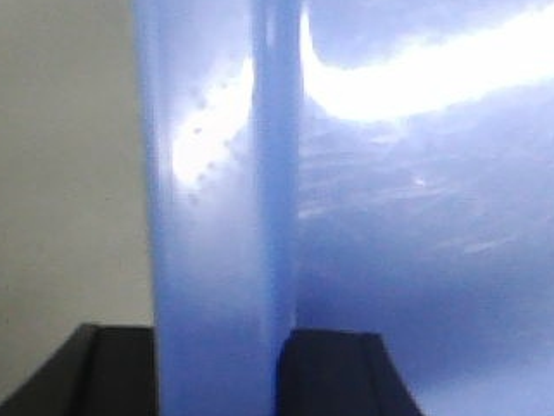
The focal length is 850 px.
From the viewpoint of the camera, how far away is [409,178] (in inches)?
5.23

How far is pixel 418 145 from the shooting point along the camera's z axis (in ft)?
0.431

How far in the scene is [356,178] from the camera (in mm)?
132

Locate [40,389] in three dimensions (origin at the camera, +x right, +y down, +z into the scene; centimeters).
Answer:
(-2.6, 2.0, 9.3)

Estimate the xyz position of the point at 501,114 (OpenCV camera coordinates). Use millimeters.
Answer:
(33, -14, 131)

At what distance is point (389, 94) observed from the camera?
130 mm

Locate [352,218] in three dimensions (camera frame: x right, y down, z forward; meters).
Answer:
(0.012, 0.002, 0.135)

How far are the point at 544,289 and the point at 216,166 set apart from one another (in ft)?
0.235

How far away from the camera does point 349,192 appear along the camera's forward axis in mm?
134

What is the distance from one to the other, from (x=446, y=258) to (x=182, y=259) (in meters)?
0.058

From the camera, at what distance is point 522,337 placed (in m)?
0.141

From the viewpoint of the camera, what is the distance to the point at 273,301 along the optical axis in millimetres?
96

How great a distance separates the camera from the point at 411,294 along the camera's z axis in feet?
0.449

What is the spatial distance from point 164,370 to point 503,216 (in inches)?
2.60

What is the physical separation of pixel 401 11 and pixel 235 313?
0.057m

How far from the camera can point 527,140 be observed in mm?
133
